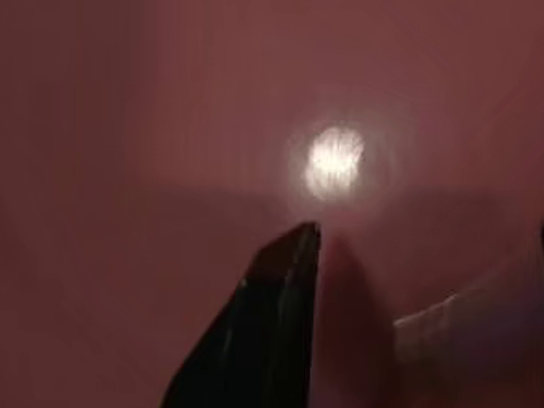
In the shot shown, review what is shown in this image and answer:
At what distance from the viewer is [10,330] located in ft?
0.471

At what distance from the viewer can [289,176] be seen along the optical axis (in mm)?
129

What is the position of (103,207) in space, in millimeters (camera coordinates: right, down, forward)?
(-33, 0, 139)

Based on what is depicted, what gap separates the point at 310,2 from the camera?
0.130 m

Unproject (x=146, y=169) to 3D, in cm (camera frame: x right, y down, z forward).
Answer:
(-2.5, -0.7, 13.8)

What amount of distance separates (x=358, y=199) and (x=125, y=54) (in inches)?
2.25

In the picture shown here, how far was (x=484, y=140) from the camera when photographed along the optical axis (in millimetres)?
117

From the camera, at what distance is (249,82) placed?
5.24 inches

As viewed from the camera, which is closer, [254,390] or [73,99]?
[254,390]

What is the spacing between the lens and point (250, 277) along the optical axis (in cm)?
9.0

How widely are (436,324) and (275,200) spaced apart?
0.038m

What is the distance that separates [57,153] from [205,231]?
3.5cm

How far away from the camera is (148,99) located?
13.9 centimetres

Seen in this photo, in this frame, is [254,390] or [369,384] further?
[369,384]

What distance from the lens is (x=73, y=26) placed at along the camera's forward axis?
14.4 centimetres

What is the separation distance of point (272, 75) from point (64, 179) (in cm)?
4.7

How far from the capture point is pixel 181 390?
0.254ft

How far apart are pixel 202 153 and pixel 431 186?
0.046m

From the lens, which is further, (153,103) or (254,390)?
(153,103)

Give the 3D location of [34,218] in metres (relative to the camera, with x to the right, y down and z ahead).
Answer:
(-0.047, 0.003, 0.142)

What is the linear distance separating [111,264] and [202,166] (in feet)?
0.085
